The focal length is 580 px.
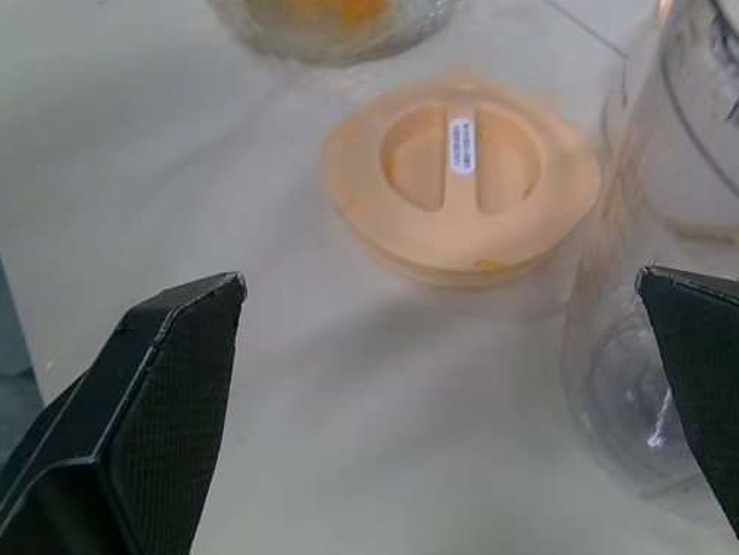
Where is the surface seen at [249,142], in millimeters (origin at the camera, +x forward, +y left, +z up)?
(331, 69, 77)

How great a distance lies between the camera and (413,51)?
36.6 centimetres

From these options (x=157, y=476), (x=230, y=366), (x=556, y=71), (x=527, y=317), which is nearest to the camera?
(x=157, y=476)

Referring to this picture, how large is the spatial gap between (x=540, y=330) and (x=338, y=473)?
0.351ft

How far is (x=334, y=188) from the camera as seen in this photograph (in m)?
0.28

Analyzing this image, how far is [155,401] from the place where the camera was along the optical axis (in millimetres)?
67

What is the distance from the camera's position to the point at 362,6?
12.86 inches

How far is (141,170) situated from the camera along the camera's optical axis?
32.3 cm

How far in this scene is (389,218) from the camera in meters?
0.27

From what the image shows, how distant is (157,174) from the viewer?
32.1cm

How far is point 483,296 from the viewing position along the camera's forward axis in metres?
0.27

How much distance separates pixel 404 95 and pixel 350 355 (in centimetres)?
14.6

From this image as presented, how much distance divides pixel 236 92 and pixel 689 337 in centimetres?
32.7

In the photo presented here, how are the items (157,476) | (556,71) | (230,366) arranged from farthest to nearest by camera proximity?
(556,71) > (230,366) > (157,476)

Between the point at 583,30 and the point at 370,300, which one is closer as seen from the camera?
the point at 370,300

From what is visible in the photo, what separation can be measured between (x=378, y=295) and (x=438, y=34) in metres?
0.20

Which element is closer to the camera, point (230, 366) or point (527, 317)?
point (230, 366)

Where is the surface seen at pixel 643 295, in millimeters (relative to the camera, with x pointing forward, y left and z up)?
(99, -48, -3)

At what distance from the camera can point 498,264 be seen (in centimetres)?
25.7

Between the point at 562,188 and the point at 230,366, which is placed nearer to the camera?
the point at 230,366

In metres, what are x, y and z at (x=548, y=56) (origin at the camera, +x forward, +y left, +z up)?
(0.364, -0.116, 0.143)

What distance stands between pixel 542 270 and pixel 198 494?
220 millimetres

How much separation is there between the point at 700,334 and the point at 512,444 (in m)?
0.16
